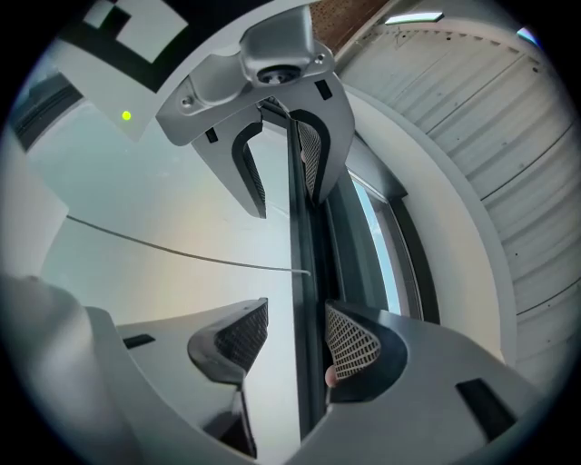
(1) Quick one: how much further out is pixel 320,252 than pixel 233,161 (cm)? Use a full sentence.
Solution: Along the optical axis, pixel 320,252 is offset behind pixel 233,161 by 4 centimeters.
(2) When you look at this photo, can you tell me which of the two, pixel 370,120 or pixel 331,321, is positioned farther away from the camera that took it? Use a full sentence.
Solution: Of pixel 370,120 and pixel 331,321, the more distant from the viewpoint is pixel 370,120.
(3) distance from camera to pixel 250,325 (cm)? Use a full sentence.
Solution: In camera coordinates, pixel 250,325 has a depth of 7 centimeters.
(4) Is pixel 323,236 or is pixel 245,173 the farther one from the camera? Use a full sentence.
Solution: Comparing how far pixel 323,236 and pixel 245,173 are from the camera, the farther is pixel 323,236.
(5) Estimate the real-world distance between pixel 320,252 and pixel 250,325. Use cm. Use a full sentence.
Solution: In the real scene, pixel 320,252 and pixel 250,325 are separated by 8 centimeters, point to point.
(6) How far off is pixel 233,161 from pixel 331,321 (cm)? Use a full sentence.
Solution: The real-world distance between pixel 331,321 and pixel 233,161 is approximately 13 centimeters.
